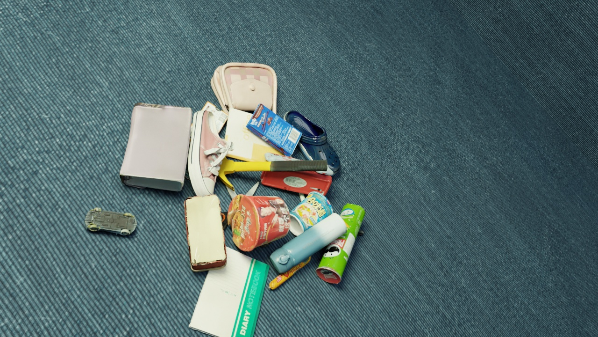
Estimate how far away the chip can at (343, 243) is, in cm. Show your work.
Edge pixels: (355, 204), (326, 282)
Actual size parallel to the image plane ~ 23.3 cm
Size in pixels = sqrt((355 - 326)**2 + (282 - 204)**2) = 83 px
Focal length ~ 430 px
Distance = focal length * actual size / size in pixels = 430 * 23.3 / 83 = 120.7 cm
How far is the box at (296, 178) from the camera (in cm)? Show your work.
Edge pixels: (262, 172), (329, 187)
Actual size parallel to the image plane ~ 19.9 cm
Size in pixels = sqrt((329 - 262)**2 + (187 - 172)**2) = 69 px
Distance = focal length * actual size / size in pixels = 430 * 19.9 / 69 = 124.0 cm
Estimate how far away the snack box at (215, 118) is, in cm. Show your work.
Edge pixels: (211, 102), (192, 131)
Actual size parallel to the image plane ~ 9.7 cm
Size in pixels = sqrt((211 - 192)**2 + (131 - 102)**2) = 35 px
Distance = focal length * actual size / size in pixels = 430 * 9.7 / 35 = 119.2 cm
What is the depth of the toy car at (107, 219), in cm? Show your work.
Edge pixels: (85, 217), (136, 226)
Actual size parallel to the image plane ~ 11.4 cm
Size in pixels = sqrt((136 - 85)**2 + (226 - 217)**2) = 52 px
Distance = focal length * actual size / size in pixels = 430 * 11.4 / 52 = 94.3 cm
